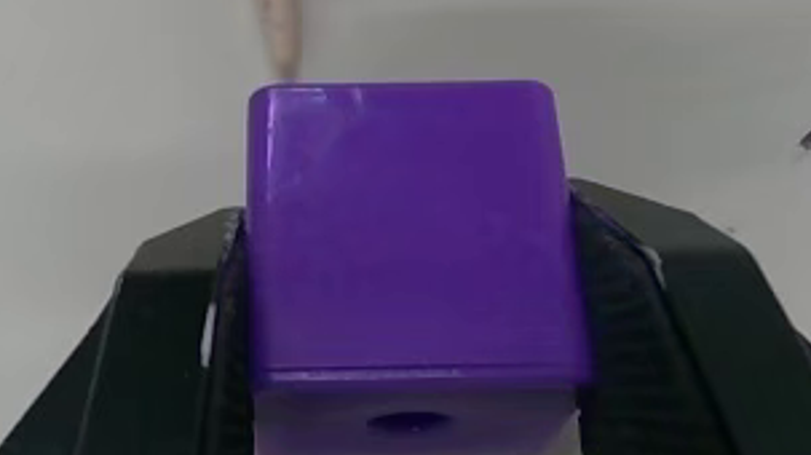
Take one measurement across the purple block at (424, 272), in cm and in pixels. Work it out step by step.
True size ≈ 2.7 cm
Endpoints: (248, 277), (578, 269)
Size in the image = √((578 − 248)² + (277 − 269)²) = 330 px
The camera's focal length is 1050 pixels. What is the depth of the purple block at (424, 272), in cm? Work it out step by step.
Distance = focal length × true size ÷ size in the image = 1050 × 2.7 ÷ 330 = 8.6 cm
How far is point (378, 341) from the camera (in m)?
0.08
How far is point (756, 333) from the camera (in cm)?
6.8
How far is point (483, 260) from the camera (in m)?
0.09
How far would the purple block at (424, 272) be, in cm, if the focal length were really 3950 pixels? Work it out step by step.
Distance = focal length × true size ÷ size in the image = 3950 × 2.7 ÷ 330 = 32.3 cm
